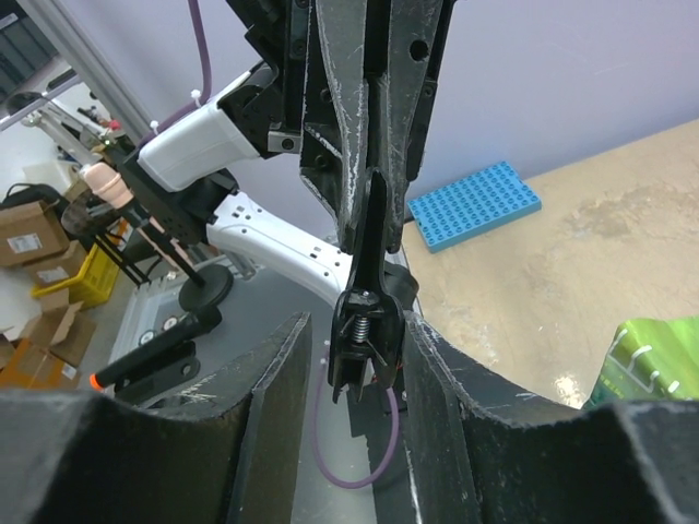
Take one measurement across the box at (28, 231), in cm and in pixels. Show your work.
Real size ≈ 28.8 cm
Opposite edges: (21, 206), (36, 258)
Size in the image = √((36 - 21)² + (258 - 206)²) = 54 px
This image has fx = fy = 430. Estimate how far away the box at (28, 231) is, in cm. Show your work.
Depth = focal length × real size / size in the image = 430 × 28.8 / 54 = 229.3 cm
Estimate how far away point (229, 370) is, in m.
0.092
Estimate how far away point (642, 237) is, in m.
0.590
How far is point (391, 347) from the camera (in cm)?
15.0
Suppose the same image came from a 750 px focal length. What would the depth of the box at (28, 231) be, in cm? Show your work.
Depth = focal length × real size / size in the image = 750 × 28.8 / 54 = 400.0 cm
